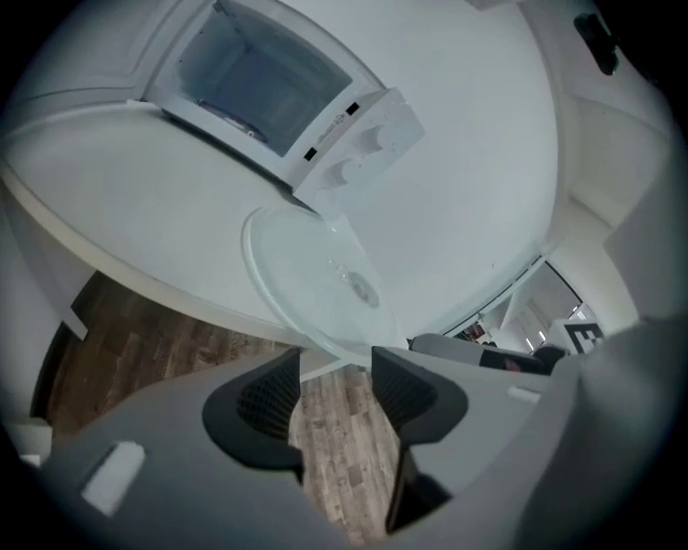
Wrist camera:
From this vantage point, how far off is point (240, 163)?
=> 21.9 cm or so.
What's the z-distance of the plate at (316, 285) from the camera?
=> Around 17.0 cm.
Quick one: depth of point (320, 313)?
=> It's about 14.6 cm away.
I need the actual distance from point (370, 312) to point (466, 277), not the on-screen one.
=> Best guess: 140.2 cm.
